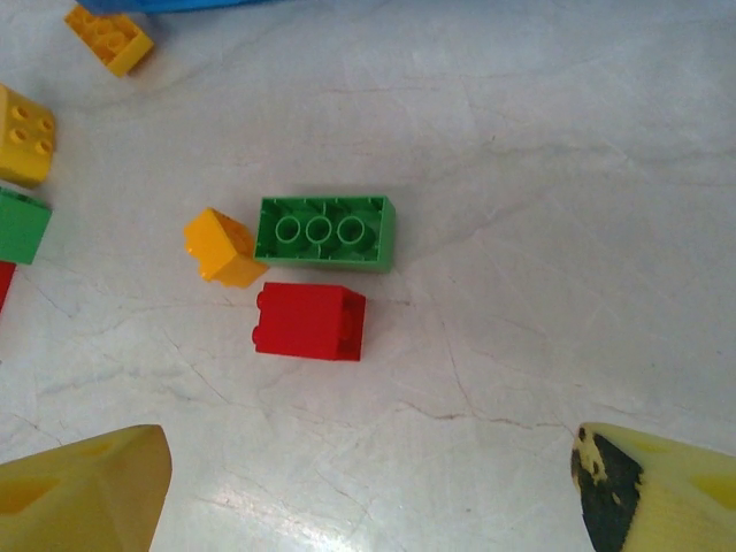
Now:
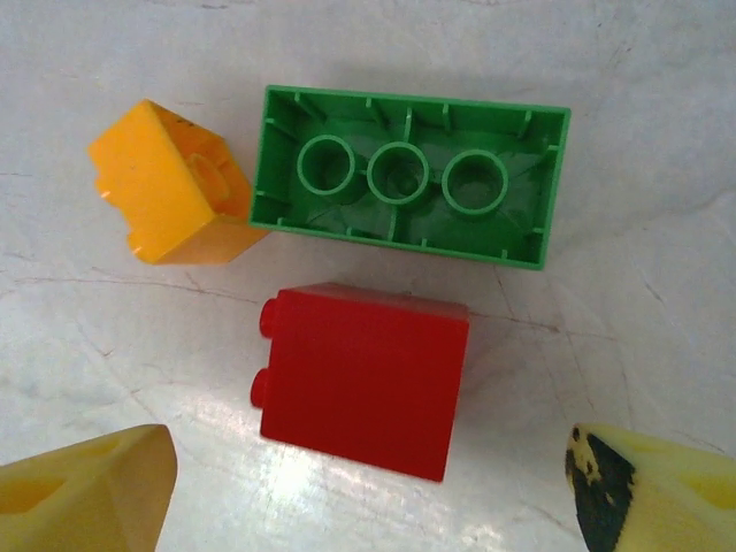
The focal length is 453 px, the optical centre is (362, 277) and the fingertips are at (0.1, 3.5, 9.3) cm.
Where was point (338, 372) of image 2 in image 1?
[290, 316]
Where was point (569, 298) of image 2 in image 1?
[414, 287]
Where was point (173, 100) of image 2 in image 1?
[220, 208]
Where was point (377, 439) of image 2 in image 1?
[306, 343]
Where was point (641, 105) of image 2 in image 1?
[437, 192]
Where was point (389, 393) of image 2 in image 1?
[312, 322]
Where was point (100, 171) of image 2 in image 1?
[187, 239]
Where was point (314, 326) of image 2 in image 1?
[279, 297]
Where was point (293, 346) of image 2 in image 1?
[271, 309]
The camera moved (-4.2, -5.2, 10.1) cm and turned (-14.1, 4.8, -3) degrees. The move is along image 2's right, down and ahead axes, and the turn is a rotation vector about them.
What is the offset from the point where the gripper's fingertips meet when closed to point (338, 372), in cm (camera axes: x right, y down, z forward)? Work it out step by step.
Match in image 1: (290, 316)
Lens distortion: small
With the camera's turn undone = (290, 316) rotated by (14.1, -4.8, 3) degrees = (250, 198)
Disparity in y = 198 - 372 = -174 px
Pixels from centre = 198 - 277 = -79 px
Depth = (focal length * move down - pixels from centre * move ahead) / disparity = (453 * (-5.2) - (-79) * 10.1) / (-174) = (-2355.6 - (-797.9)) / (-174) = -1557.7 / (-174) = 9.0 cm
Right of the camera = (x - centre x) * depth / focal length = (338 - 362) * 9.0 / 453 = -0.5 cm
Down from the camera = (y - centre y) * depth / focal length = (372 - 277) * 9.0 / 453 = 1.9 cm
From the fingertips = (right, down, depth) - fingertips = (-0.5, 1.9, 9.0) - (0.1, 3.5, 9.3) = (-0.6, -1.6, -0.3) cm
Between the fingers? maybe
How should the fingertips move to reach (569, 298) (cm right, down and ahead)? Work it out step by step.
Match in image 1: (414, 287)
Lens distortion: small
With the camera's turn undone = (414, 287) rotated by (14.1, -4.8, 3) degrees = (379, 176)
Disparity in x = 379 - 569 = -190 px
Pixels from centre = 379 - 362 = 17 px
Depth = (focal length * move right - pixels from centre * move ahead) / disparity = (453 * (-4.2) - 17 * 10.1) / (-190) = (-1902.6 - 171.7) / (-190) = -2074.3 / (-190) = 10.9 cm
Right of the camera = (x - centre x) * depth / focal length = (569 - 362) * 10.9 / 453 = 5.0 cm
Down from the camera = (y - centre y) * depth / focal length = (298 - 277) * 10.9 / 453 = 0.5 cm
From the fingertips = (right, down, depth) - fingertips = (5.0, 0.5, 10.9) - (0.1, 3.5, 9.3) = (4.9, -3.0, 1.6) cm
Between the fingers? no
